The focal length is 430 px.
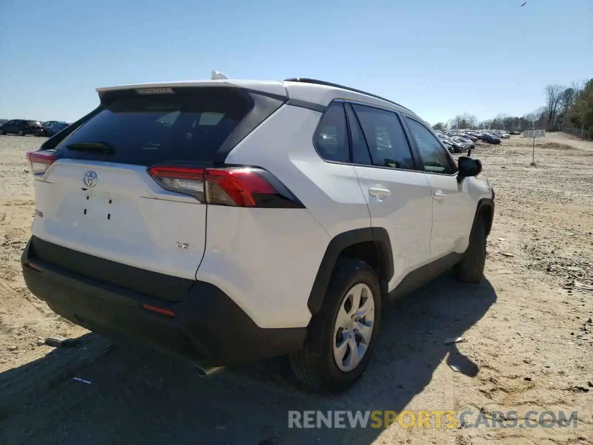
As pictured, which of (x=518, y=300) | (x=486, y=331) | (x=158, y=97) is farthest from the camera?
(x=518, y=300)

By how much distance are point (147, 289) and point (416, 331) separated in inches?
100

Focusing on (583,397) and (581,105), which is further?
(581,105)

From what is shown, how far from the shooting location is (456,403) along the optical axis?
2779mm

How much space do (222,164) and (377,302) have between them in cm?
154

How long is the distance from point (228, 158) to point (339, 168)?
0.82 meters

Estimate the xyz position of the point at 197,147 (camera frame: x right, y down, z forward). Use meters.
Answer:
(-0.48, -0.36, 2.09)

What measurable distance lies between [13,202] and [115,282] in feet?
23.6

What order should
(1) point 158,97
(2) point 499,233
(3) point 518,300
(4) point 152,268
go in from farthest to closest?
(2) point 499,233, (3) point 518,300, (1) point 158,97, (4) point 152,268

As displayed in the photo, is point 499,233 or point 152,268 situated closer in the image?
point 152,268

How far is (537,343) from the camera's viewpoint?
3.60 metres

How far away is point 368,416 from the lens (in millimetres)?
2613

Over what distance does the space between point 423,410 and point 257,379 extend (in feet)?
3.53

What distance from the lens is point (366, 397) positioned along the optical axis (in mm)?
2791

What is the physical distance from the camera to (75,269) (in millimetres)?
2377

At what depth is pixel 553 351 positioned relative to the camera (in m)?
3.49

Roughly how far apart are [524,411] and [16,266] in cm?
495

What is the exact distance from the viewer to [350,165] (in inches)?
107

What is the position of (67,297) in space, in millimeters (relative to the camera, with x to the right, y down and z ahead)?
(-1229, 402, 2334)

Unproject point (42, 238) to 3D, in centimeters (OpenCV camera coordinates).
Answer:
(-152, 9, 259)

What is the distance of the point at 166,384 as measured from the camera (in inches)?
111

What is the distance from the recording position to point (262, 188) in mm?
2047

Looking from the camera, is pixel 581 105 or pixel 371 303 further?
pixel 581 105
